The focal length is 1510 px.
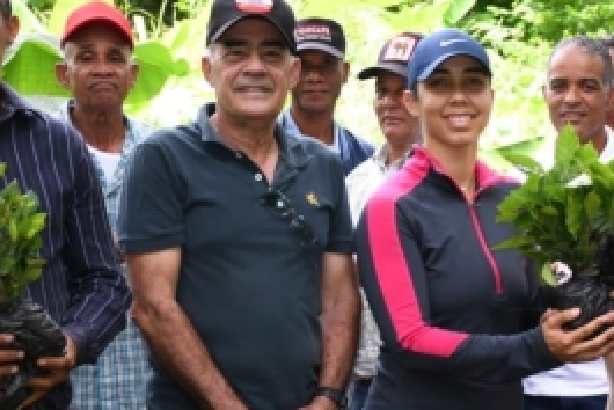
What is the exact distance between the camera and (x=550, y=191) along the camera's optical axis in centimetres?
451

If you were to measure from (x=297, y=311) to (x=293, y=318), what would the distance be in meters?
0.03

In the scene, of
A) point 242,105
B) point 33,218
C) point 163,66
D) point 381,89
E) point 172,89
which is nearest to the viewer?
point 33,218

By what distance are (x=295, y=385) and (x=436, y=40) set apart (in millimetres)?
1250

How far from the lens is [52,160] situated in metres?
4.68

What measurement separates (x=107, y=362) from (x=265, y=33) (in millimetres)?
1665

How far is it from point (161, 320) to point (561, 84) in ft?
7.88

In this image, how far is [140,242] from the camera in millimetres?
4859

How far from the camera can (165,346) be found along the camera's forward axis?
4.84 m

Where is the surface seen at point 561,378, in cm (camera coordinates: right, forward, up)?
(105, 617, -72)

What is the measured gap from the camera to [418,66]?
16.7ft

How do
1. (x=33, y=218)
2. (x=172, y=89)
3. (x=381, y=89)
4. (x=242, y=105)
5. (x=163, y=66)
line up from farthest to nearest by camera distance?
(x=172, y=89) > (x=163, y=66) > (x=381, y=89) > (x=242, y=105) > (x=33, y=218)

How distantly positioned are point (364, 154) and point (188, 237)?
8.05ft

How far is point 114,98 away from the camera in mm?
6299

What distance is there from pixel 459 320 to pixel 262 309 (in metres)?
0.64

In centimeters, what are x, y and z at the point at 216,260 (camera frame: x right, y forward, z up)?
(-29, 490, -18)

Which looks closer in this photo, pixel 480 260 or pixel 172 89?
pixel 480 260

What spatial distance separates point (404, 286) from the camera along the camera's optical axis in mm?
4818

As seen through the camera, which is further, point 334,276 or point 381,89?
point 381,89

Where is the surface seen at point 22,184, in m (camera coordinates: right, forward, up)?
(-0.85, 4.62, 0.06)

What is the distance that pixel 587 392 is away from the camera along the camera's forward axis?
6.13m

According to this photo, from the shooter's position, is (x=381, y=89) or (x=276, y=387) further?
(x=381, y=89)

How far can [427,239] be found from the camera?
4886 millimetres
